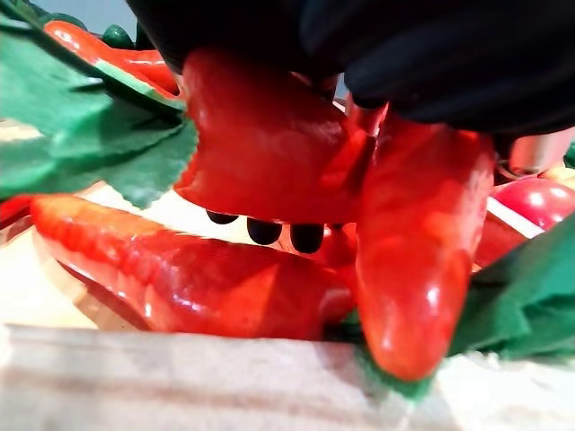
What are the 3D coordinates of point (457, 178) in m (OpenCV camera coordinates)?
(0.039, -0.011, 0.065)

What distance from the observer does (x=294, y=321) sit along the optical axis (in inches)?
3.51

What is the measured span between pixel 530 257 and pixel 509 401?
4.2 centimetres

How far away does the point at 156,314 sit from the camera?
0.09 metres

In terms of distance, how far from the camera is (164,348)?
0.256 feet

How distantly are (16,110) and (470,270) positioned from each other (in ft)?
0.37

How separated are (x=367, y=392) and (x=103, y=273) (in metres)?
0.10

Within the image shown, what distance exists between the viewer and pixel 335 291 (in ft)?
0.33

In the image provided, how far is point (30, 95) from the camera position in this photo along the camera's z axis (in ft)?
0.21

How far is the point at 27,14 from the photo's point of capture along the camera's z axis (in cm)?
6.3

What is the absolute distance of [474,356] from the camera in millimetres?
82

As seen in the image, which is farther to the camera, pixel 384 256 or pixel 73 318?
pixel 73 318

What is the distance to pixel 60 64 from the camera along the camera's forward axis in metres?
0.07

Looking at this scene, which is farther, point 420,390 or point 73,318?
point 73,318

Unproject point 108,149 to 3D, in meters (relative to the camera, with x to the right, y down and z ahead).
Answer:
(-0.050, -0.020, 0.073)

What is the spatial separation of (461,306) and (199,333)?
7.3 cm

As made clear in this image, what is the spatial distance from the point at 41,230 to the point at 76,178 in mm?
88

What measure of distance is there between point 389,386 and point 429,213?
0.157 feet

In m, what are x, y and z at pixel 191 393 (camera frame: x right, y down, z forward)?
(-0.026, 0.043, 0.069)

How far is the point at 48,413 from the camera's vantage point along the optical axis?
0.202 feet
